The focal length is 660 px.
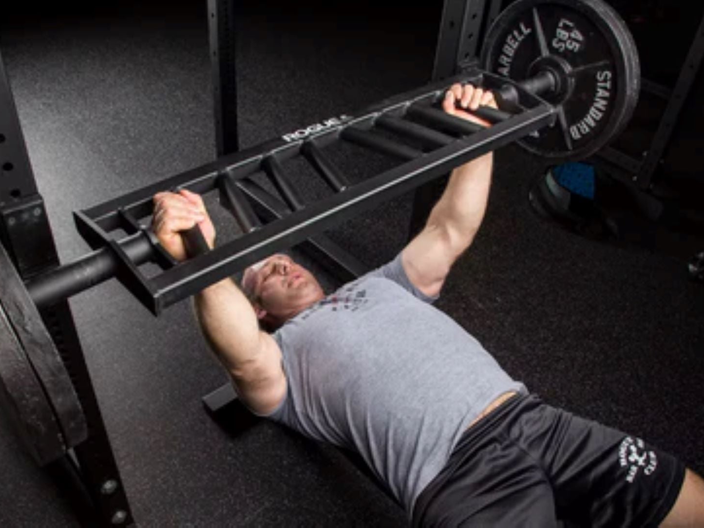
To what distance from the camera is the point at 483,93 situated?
1.51 meters

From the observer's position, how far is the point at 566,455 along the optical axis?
1.37 meters

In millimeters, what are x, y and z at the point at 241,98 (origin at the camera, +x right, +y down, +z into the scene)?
(-591, -890, 3557)

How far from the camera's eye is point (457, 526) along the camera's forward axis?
1.23m

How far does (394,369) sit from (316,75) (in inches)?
110

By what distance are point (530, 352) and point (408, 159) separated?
1123mm

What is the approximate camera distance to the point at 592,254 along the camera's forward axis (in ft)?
8.45

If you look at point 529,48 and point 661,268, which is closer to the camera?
point 529,48

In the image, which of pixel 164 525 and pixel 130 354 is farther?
pixel 130 354

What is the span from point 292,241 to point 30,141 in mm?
2566

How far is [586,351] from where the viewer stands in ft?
7.03

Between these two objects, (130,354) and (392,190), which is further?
(130,354)

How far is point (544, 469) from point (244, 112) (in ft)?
8.46

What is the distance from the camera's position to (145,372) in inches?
78.5

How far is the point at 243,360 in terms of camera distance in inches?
51.4

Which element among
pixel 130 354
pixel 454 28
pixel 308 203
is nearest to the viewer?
pixel 308 203

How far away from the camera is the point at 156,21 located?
4.34m

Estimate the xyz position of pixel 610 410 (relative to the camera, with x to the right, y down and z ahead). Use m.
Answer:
(0.76, 0.43, 1.95)

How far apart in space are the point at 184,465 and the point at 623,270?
5.66ft

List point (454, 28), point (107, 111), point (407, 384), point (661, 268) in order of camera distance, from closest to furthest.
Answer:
point (407, 384), point (454, 28), point (661, 268), point (107, 111)

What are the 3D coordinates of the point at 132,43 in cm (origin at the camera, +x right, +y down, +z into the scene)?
(-134, -135, 404)

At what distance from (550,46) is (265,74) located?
2.40 metres

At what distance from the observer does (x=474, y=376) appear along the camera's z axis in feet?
4.58
